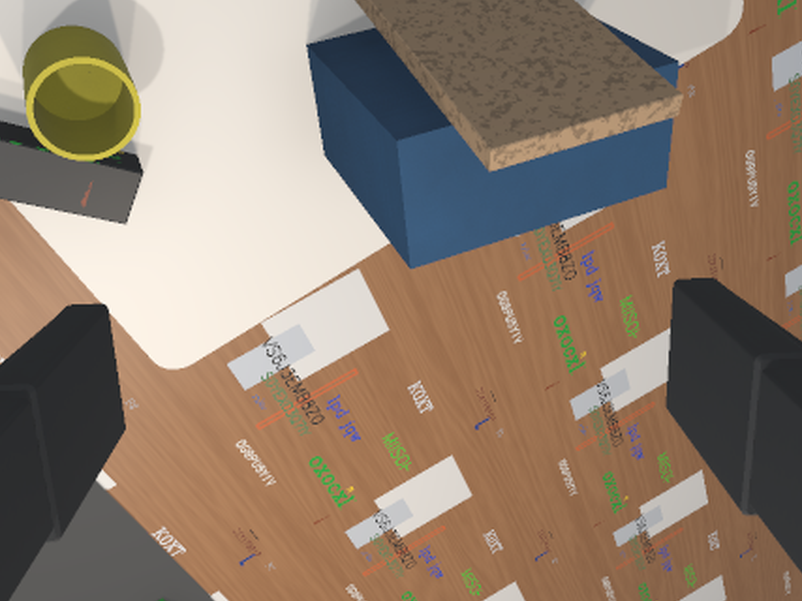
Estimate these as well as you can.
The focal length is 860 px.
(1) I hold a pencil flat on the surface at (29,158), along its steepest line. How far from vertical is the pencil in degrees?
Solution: approximately 89°
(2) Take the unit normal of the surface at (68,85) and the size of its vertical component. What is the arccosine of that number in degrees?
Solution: approximately 0°
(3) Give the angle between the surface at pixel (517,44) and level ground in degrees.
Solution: approximately 79°
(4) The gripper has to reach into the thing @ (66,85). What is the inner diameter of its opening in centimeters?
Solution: approximately 3.8 cm
